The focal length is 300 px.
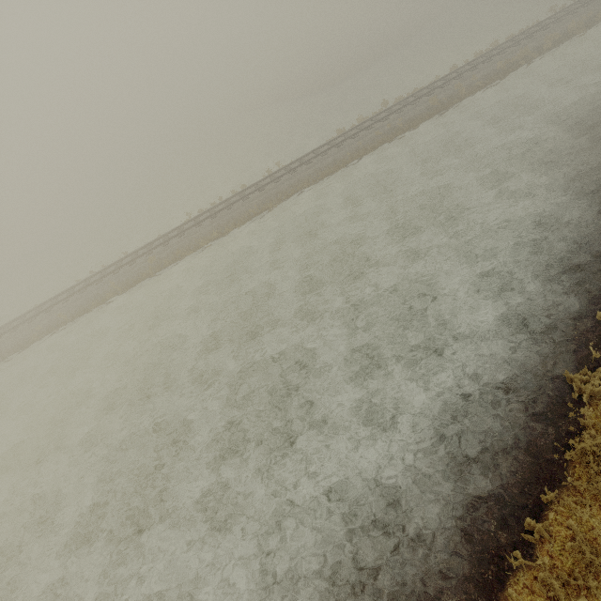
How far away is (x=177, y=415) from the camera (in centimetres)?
1149

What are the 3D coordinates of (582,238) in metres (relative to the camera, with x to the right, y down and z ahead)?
(9.22, -2.01, 9.82)

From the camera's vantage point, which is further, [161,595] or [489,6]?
[489,6]

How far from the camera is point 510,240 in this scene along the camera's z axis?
1109 cm

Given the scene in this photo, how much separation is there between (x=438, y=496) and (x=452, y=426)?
64.4 inches

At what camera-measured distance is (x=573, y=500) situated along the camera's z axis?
17.9 ft

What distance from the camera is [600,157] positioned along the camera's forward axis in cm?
1227

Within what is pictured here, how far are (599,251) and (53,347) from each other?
95.4 ft

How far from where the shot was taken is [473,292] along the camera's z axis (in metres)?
10.1

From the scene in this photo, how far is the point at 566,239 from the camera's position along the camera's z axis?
33.0 ft

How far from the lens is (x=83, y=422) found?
13.6m

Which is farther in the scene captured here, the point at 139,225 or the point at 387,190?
the point at 139,225

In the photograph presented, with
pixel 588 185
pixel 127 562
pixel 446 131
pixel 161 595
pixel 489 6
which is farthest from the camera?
pixel 489 6

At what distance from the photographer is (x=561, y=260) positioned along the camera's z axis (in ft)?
31.5

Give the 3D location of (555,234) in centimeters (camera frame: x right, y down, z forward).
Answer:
(886, -230, 1044)

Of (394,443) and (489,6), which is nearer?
(394,443)

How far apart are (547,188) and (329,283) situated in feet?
31.7

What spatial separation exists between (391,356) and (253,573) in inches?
261

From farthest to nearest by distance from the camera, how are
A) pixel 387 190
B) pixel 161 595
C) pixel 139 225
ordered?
pixel 139 225 > pixel 387 190 > pixel 161 595

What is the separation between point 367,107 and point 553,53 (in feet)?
50.3

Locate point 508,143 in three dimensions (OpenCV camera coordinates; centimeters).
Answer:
(1103, -834, 1593)

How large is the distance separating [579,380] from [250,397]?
30.1 ft
